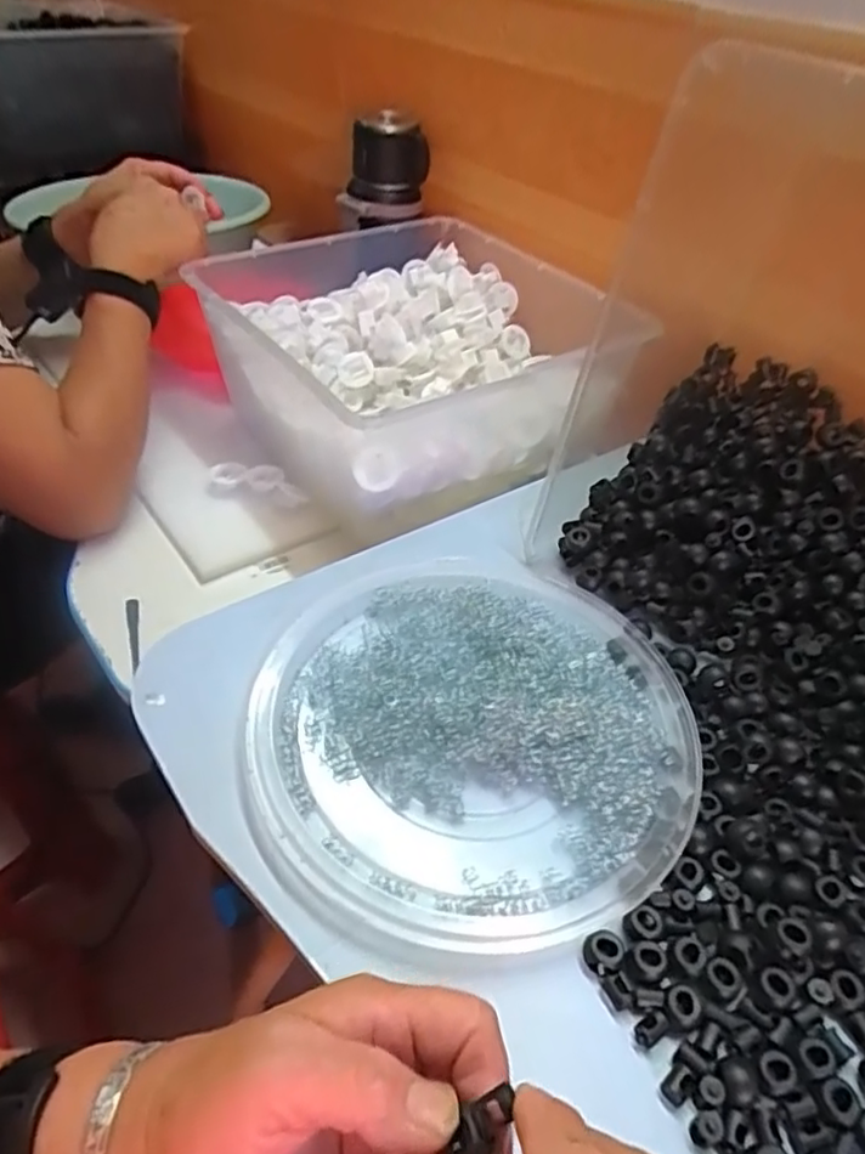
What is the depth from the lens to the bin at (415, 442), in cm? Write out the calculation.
Opposite edges: (269, 454), (652, 318)
Actual size parallel to the image plane ≈ 36.8 cm
Size in the image = √((652 - 269)² + (454 - 318)²) = 406 px
Focal length ≈ 740 px
Distance = focal length × actual size / size in the image = 740 × 36.8 / 406 = 67.1 cm
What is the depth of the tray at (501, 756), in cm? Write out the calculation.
Opposite edges: (242, 756), (702, 756)
Actual size parallel to the image plane ≈ 24.6 cm
Size in the image = 702 - 242 = 460 px
Distance = focal length × actual size / size in the image = 740 × 24.6 / 460 = 39.6 cm
